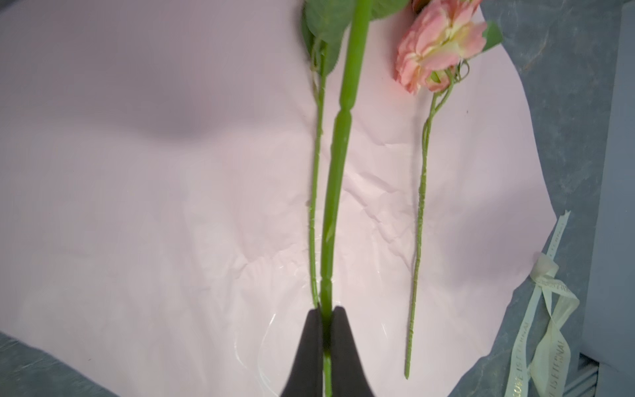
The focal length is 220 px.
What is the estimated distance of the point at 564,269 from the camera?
399 millimetres

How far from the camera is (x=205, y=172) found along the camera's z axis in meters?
0.18

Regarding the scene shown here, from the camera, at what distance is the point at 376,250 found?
9.86 inches

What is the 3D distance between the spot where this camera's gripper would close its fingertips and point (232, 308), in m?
0.14

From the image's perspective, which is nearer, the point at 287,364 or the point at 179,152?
the point at 179,152

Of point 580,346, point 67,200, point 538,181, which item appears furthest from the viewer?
point 580,346

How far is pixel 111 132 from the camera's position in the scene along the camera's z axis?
0.530 feet

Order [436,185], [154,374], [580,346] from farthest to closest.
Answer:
[580,346] > [436,185] > [154,374]

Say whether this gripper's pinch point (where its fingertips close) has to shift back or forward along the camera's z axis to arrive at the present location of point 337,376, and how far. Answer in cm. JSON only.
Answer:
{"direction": "back", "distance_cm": 3.4}

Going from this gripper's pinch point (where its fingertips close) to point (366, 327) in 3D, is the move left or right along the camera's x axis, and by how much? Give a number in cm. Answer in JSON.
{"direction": "right", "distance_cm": 5.2}

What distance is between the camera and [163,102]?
0.558ft

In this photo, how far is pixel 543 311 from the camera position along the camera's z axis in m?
0.39

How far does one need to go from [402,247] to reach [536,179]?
0.26 meters

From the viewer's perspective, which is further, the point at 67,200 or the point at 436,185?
the point at 436,185

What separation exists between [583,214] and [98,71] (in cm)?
68.7

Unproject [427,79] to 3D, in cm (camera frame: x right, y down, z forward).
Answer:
(10.2, -10.5, 21.6)

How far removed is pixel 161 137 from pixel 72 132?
53 mm

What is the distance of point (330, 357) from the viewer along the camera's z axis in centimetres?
6.8

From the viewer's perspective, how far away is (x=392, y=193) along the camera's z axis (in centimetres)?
25.0

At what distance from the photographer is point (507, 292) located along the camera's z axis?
346 millimetres

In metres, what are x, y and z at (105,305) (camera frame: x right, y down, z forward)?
(-0.166, 0.079, 0.171)

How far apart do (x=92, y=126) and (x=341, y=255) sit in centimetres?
22.6

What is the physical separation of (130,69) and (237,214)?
0.12 metres

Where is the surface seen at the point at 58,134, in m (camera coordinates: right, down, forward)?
(-0.180, -0.038, 0.152)

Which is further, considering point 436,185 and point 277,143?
point 436,185

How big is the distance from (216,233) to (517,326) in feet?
1.56

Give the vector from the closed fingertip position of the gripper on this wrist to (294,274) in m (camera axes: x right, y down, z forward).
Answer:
(-0.026, 0.022, 0.126)
